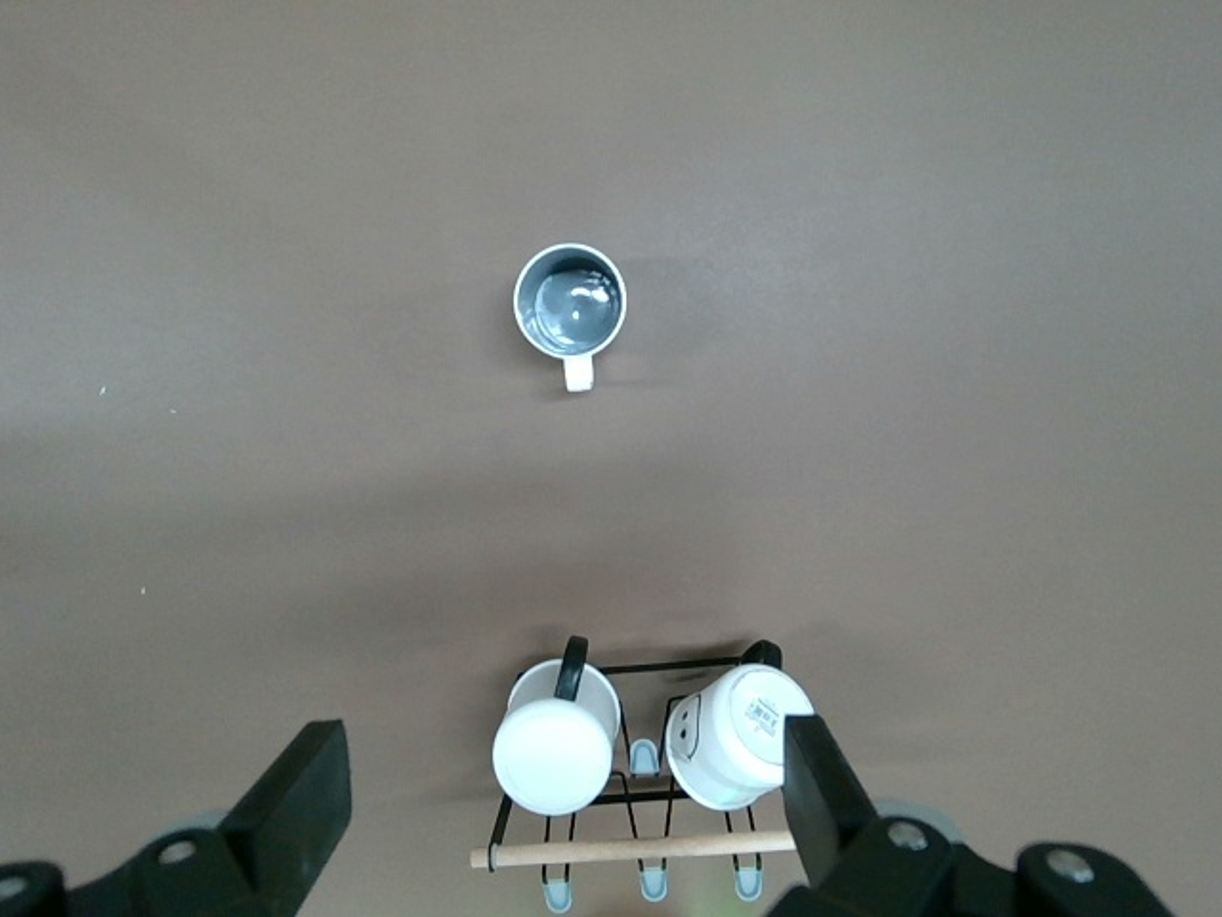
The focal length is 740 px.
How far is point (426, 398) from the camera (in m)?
0.649
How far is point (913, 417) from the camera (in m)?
0.641
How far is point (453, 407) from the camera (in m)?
0.649
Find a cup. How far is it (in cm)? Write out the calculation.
Position in the image: (569, 297)
Edge pixels: (515, 287), (615, 335)
Size in the image = sqrt((615 - 515)^2 + (335 - 287)^2) = 111 px
Real size ≈ 9.3 cm
Distance = focal length * real size / size in the image = 740 * 9.3 / 111 = 62.0 cm
